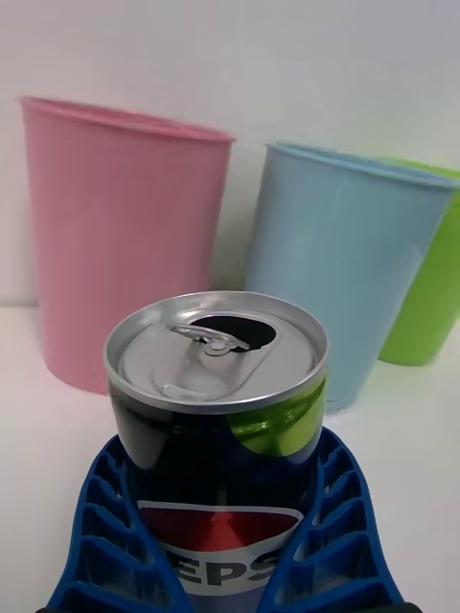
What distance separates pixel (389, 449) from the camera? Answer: 13.6in.
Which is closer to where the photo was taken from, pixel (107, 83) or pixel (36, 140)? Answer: Pixel (36, 140).
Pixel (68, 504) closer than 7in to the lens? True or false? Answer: False.
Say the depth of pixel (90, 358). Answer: 12.7in.
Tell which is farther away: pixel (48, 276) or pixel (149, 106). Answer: Pixel (149, 106).
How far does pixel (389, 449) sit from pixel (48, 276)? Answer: 13.2in.
